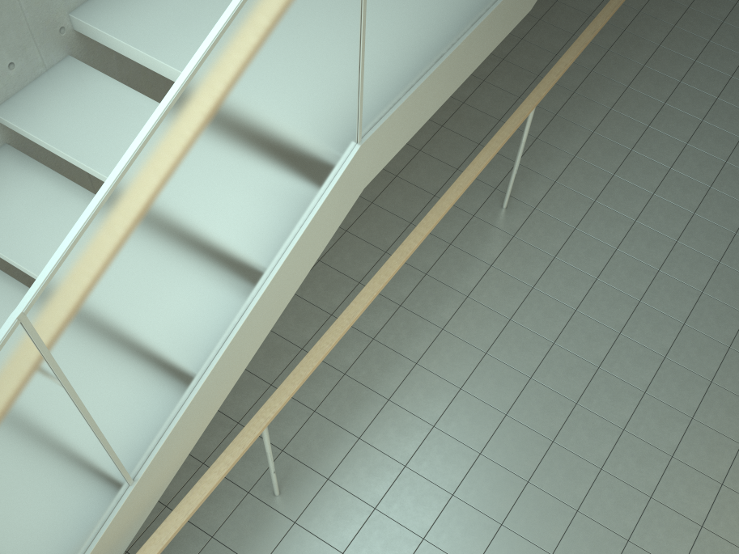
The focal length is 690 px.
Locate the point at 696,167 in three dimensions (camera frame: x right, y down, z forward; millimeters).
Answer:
(2458, -780, 5608)

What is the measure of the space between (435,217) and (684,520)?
2.21 metres

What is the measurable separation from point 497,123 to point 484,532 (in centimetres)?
335

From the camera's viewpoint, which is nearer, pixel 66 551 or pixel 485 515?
pixel 66 551

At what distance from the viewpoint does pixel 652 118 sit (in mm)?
5942

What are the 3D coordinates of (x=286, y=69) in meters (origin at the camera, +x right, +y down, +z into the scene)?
(-0.25, -0.61, 2.40)

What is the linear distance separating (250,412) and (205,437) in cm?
30

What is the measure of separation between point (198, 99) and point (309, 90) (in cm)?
56

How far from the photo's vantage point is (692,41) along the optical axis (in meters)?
6.59

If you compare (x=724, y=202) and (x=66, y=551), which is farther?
(x=724, y=202)

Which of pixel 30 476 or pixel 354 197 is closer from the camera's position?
pixel 30 476

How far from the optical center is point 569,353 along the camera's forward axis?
175 inches

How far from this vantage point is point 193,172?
217cm

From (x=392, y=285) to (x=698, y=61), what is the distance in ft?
11.6

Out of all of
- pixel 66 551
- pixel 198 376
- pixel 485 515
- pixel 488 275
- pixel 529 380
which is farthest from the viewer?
pixel 488 275

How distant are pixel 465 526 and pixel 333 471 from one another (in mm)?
821

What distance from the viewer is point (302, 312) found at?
456 cm

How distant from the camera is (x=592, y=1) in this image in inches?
271

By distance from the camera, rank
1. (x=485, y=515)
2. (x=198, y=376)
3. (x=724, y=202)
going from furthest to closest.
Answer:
(x=724, y=202) → (x=485, y=515) → (x=198, y=376)

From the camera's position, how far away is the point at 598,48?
6.46 m

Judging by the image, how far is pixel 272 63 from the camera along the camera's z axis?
2316mm

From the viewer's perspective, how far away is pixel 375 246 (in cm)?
495

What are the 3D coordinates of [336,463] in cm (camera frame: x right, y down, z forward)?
(-19, 105, 385)
